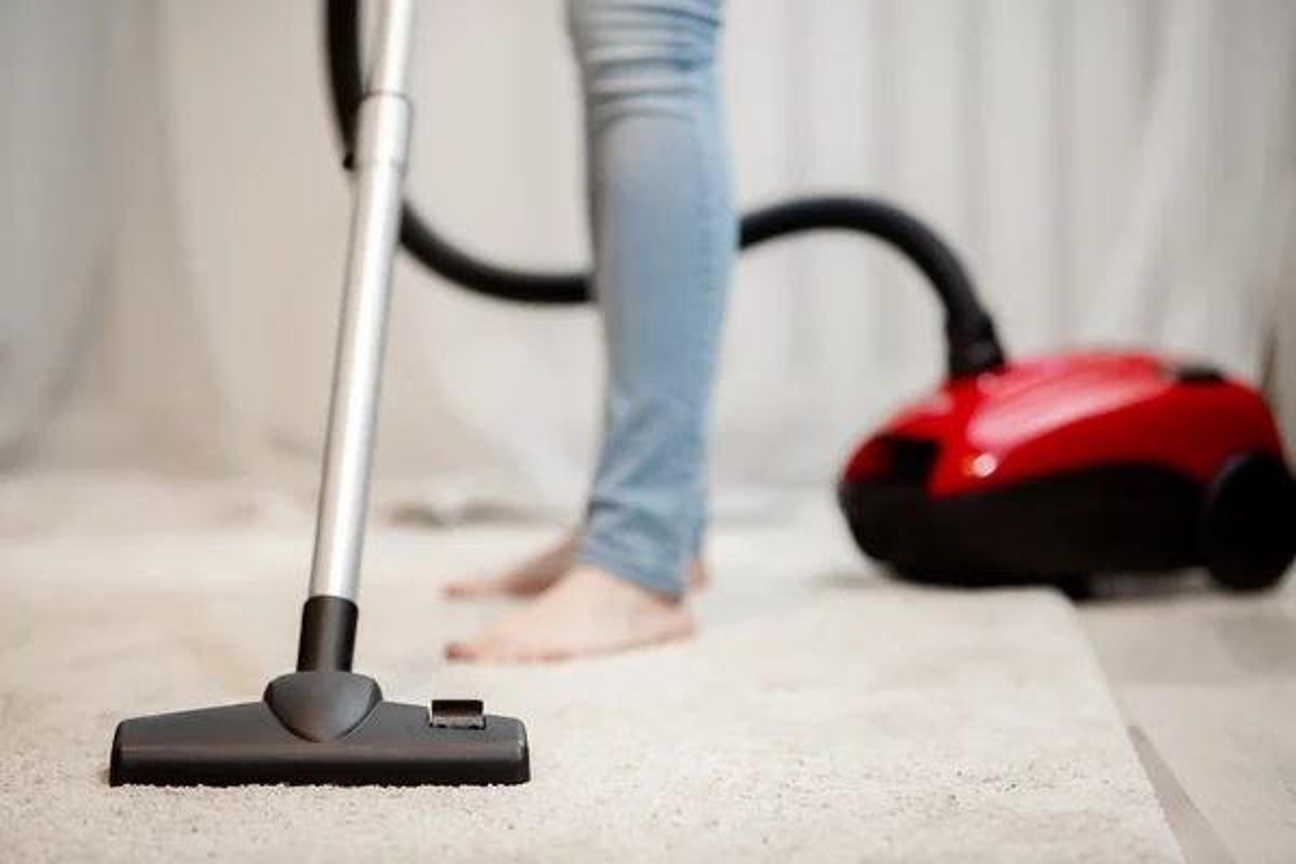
State how much farther from the camera point (653,584) is than the vacuum floor nozzle near (320,741). approx. 0.45m
depth from camera for point (672,33) approx. 1.98m
depth from camera for point (659,195) approx. 1.99m
please estimate depth for point (577,590) approx. 1.99m
